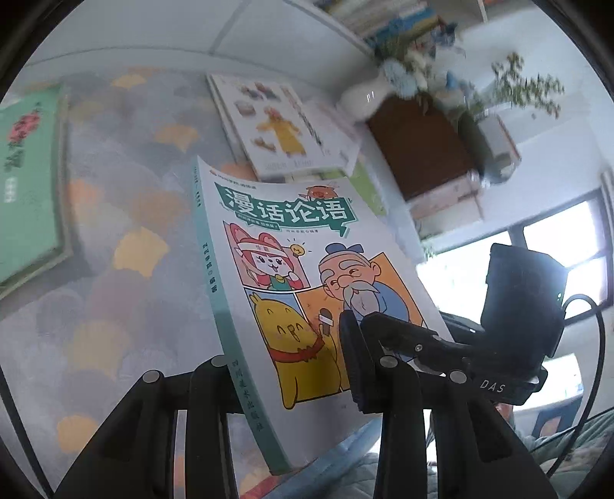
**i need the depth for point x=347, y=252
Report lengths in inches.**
Close to 6.4 inches.

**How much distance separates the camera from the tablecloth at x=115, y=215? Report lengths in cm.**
Around 15.7 centimetres.

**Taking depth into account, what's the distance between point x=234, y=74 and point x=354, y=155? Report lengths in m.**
Close to 0.288 metres.

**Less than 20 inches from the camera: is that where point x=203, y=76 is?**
Yes

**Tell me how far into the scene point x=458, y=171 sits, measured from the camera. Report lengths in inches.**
19.3 inches or so.

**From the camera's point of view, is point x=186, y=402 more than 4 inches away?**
No

